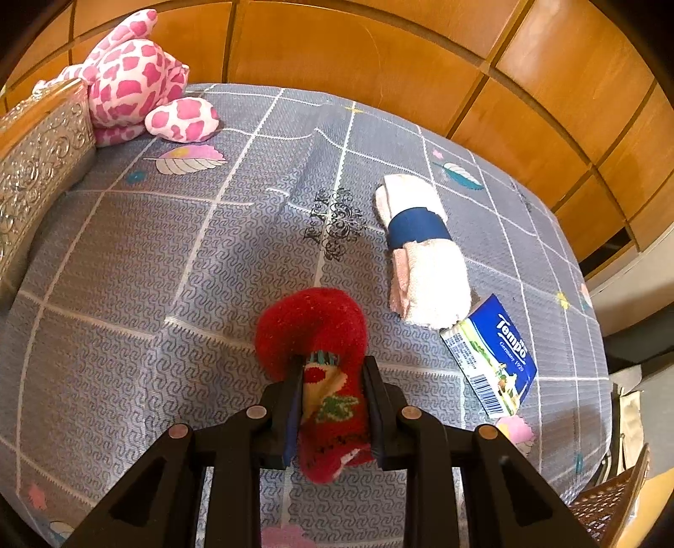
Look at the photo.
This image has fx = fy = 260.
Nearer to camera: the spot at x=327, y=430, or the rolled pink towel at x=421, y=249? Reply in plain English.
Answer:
The spot at x=327, y=430 and the rolled pink towel at x=421, y=249 differ in depth, and the closer of them is the spot at x=327, y=430.
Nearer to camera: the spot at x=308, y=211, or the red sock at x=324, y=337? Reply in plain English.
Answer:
The spot at x=308, y=211 and the red sock at x=324, y=337 differ in depth, and the closer of them is the red sock at x=324, y=337.
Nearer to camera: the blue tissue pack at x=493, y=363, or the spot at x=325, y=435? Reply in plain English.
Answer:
The blue tissue pack at x=493, y=363 and the spot at x=325, y=435 differ in depth, and the closer of them is the spot at x=325, y=435.
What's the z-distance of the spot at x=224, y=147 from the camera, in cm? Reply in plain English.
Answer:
The spot at x=224, y=147 appears at a camera distance of 19.3 cm.
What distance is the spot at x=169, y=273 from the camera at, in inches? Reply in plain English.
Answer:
In this image, the depth of the spot at x=169, y=273 is roughly 5.1 in.
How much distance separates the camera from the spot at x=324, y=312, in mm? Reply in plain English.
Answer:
Looking through the camera, the spot at x=324, y=312 is about 119 mm away.
